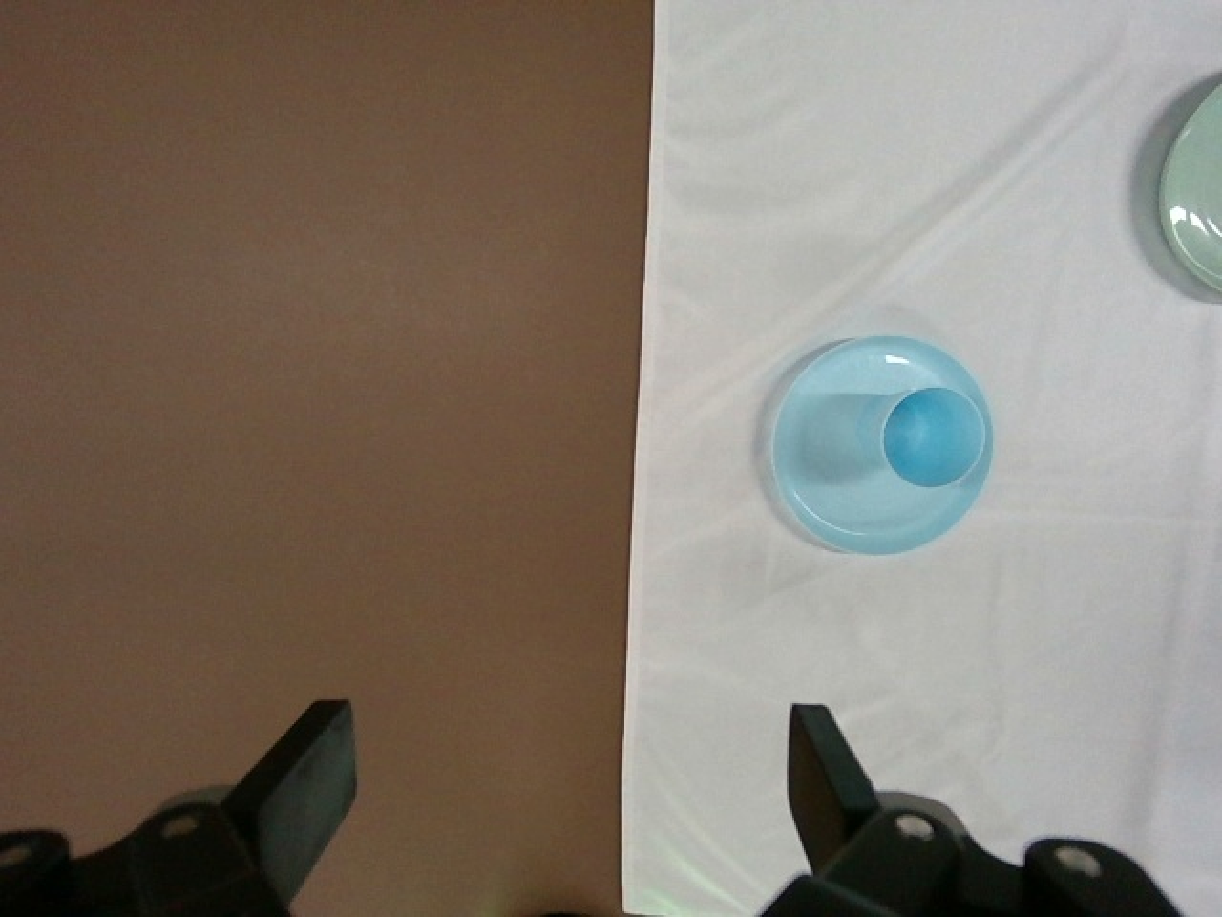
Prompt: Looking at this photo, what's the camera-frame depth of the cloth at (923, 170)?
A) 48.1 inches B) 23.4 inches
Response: B

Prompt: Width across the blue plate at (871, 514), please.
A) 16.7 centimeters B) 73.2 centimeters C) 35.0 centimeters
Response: A

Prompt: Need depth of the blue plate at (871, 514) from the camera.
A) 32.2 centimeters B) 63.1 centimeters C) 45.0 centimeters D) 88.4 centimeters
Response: B

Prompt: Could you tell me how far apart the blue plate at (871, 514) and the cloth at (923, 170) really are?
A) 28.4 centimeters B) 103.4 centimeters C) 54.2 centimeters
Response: A

